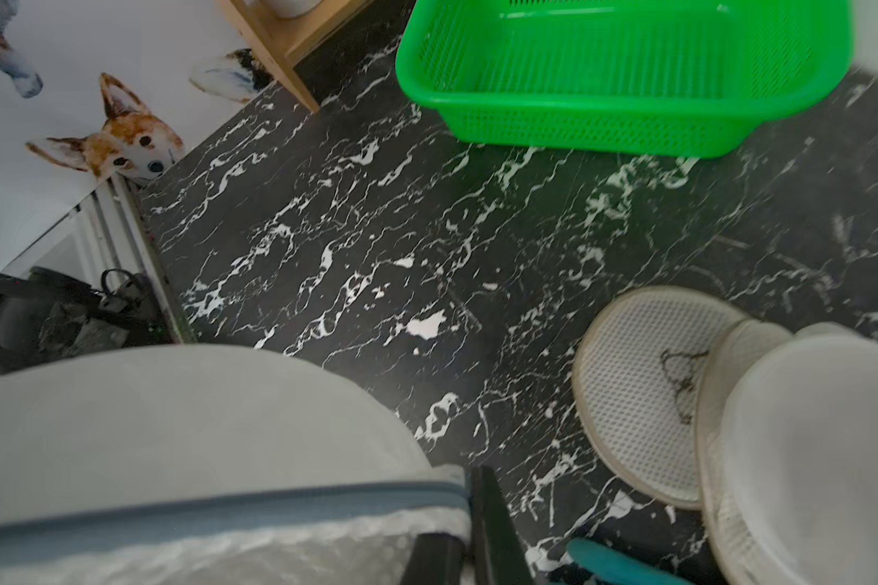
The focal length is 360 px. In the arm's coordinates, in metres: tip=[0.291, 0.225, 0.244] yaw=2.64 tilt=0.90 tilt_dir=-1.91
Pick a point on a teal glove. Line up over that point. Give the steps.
Teal glove: at (615, 567)
Where the gripper would land: (472, 485)
Error right in the picture ≈ 0.062 m
Error up in the picture ≈ -0.061 m
Picture right, in the arm's axes = (cos(yaw), sin(yaw)) = (cos(2.64), sin(2.64)) = (-0.877, 0.481)
Picture up, in the arm's axes = (-sin(yaw), cos(yaw)) = (-0.481, -0.877)
Move = error right × picture right + error up × picture up = 0.062 × (-0.877, 0.481) + (-0.061) × (-0.481, -0.877) = (-0.025, 0.083) m
Target = tip + move = (0.291, 0.225) + (-0.025, 0.083) = (0.266, 0.308) m
Length of the move = √((-0.025)² + 0.083²) = 0.087 m
Lined up already (within 0.02 m)? 0.087 ≥ 0.02, so no
